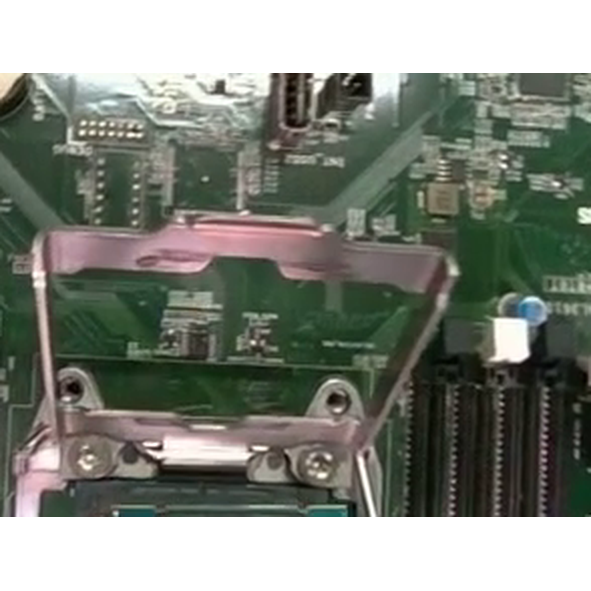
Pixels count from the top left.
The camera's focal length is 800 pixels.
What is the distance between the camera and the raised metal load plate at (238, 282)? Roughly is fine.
17 cm
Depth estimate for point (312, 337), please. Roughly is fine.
17 cm
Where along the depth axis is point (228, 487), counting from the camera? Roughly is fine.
16 cm
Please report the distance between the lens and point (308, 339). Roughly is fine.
17 cm
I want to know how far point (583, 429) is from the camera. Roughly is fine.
17 cm
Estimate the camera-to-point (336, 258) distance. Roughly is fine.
17 cm
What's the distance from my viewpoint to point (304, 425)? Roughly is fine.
17 cm
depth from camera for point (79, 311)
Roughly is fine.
16 cm
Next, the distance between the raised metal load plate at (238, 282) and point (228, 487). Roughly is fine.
4 cm
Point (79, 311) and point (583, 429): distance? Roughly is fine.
11 cm
